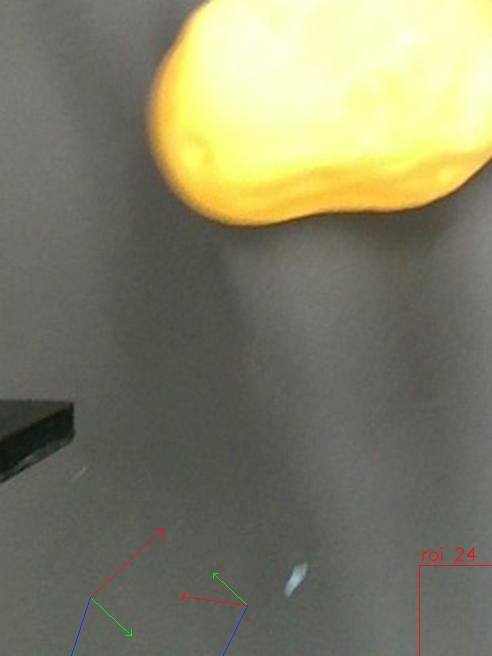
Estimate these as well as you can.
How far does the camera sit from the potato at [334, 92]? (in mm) About 177 millimetres.
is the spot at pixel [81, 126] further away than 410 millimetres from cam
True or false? False.
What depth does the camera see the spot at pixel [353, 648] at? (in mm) About 248 millimetres.
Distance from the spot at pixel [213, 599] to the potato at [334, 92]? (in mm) About 158 millimetres.
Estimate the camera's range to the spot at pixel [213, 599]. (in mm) About 260 millimetres.
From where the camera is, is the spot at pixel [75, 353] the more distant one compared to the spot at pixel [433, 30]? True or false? True.
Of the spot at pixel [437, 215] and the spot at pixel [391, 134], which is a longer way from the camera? The spot at pixel [437, 215].
